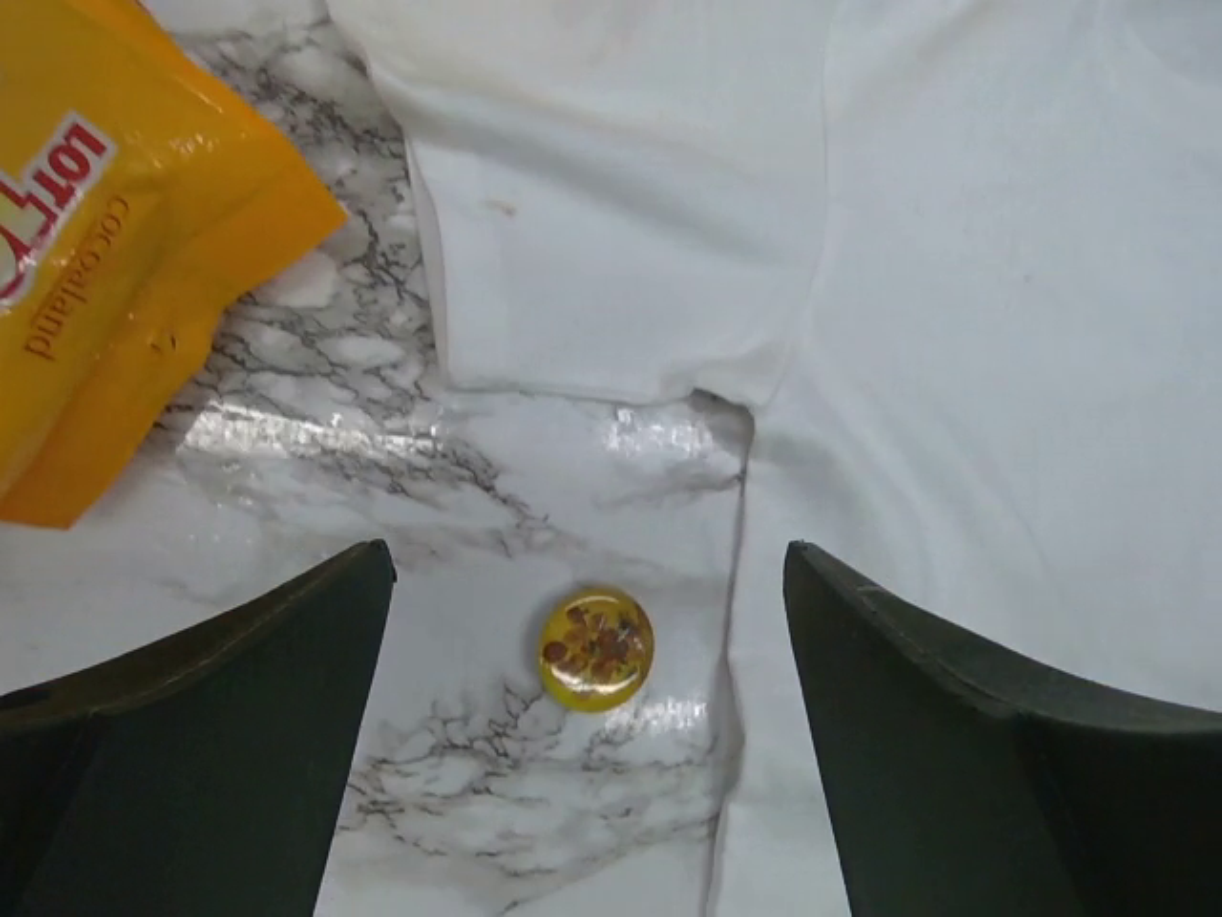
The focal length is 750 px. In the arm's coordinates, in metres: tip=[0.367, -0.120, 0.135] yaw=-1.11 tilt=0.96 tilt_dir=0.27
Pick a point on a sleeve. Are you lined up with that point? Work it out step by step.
Sleeve: pixel (617, 176)
Spot straight below the gripper: (510, 541)
Gap right in the picture: about 0.037 m
Gap up in the picture: about 0.132 m
Picture right, in the arm's axes = (cos(yaw), sin(yaw)) = (cos(-1.11), sin(-1.11)) = (0.445, -0.896)
Picture up, in the arm's axes = (-sin(yaw), cos(yaw)) = (0.896, 0.445)
Move = gap right * picture right + gap up * picture up = 0.037 * (0.445, -0.896) + 0.132 * (0.896, 0.445) = (0.135, 0.026) m
Goal = tip + move = (0.367, -0.120) + (0.135, 0.026) = (0.502, -0.094) m
Distance to move = sqrt(0.135^2 + 0.026^2) = 0.137 m
Lined up (within 0.02 m)? 0.137 >= 0.02, so no
